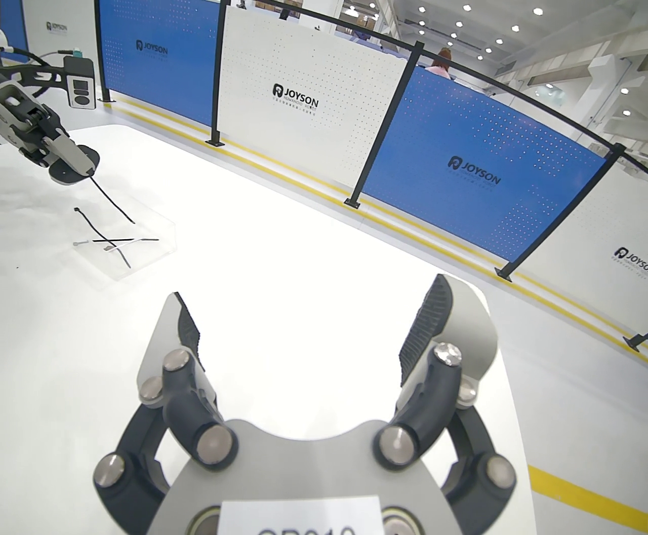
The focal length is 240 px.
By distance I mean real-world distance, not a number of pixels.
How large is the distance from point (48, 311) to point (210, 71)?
211.3cm

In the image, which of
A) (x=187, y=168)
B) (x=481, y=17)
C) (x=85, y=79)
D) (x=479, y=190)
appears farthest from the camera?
(x=481, y=17)

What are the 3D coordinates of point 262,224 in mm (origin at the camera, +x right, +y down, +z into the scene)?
(-105, -76, 451)

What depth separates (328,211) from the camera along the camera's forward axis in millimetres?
1799

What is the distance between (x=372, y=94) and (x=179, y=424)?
1.839 m

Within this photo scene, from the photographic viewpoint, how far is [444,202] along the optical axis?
1734mm

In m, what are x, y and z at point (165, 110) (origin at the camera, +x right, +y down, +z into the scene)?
(-1.364, -1.390, 2.092)

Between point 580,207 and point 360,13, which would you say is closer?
point 580,207

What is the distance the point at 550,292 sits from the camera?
202.9cm

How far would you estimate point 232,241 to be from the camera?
391 millimetres

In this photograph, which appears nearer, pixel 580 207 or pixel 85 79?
pixel 85 79

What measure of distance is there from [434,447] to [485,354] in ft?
0.809

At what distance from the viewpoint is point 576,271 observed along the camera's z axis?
6.177 ft

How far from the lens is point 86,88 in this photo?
29.6 centimetres

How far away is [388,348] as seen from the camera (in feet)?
1.089

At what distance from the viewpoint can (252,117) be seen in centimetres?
177.0

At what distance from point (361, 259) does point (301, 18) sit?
1.819m

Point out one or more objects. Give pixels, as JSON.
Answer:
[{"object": "black zip tie", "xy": [114, 200]}]
